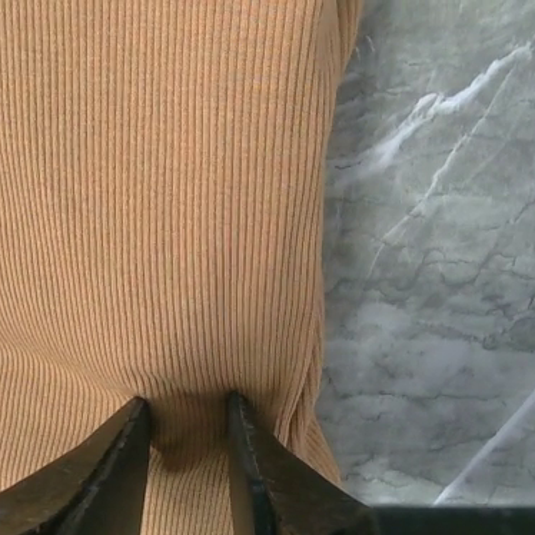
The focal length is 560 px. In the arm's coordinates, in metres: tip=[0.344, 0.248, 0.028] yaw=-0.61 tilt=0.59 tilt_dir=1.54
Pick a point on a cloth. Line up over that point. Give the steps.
Cloth: pixel (26, 215)
Spot straight below the gripper: (187, 410)
Gap right in the picture ≈ -0.035 m
Gap up in the picture ≈ 0.051 m
Picture right, in the arm's axes = (cos(yaw), sin(yaw)) = (cos(-0.61), sin(-0.61)) = (0.820, -0.573)
Picture up, in the arm's axes = (-sin(yaw), cos(yaw)) = (0.573, 0.820)
Move = gap right × picture right + gap up × picture up = -0.035 × (0.820, -0.573) + 0.051 × (0.573, 0.820) = (0.001, 0.062) m
Goal = tip + move = (0.344, 0.248) + (0.001, 0.062) = (0.345, 0.310) m
Length of the move = √(0.001² + 0.062²) = 0.062 m
Already lined up (within 0.02 m)? 0.062 ≥ 0.02, so no
